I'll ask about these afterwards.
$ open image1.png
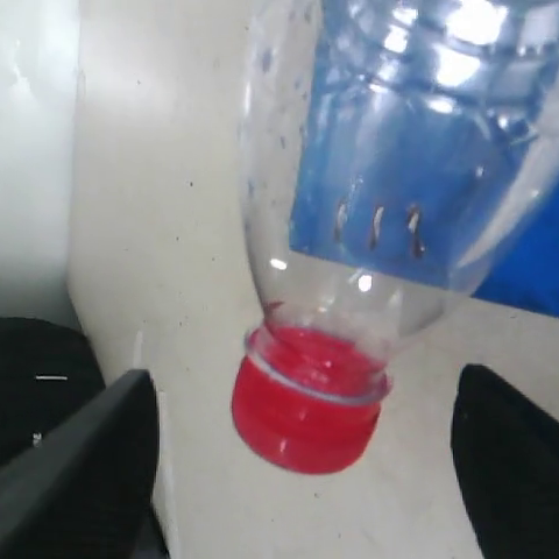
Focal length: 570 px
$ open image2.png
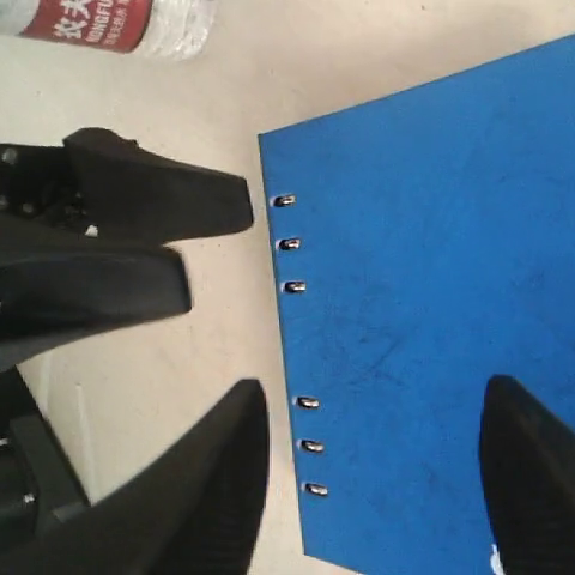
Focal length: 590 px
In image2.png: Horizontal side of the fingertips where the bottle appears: left
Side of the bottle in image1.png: right.
